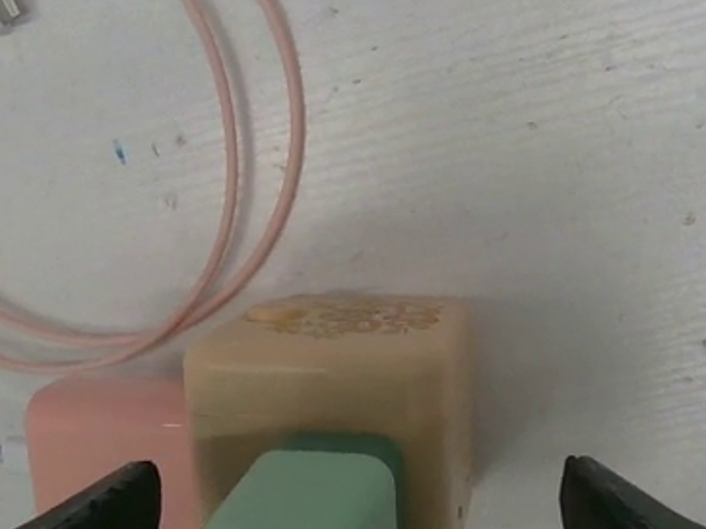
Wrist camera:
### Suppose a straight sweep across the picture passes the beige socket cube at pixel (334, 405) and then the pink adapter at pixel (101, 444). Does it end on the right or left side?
left

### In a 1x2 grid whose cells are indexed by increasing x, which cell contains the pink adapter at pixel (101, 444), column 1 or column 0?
column 0

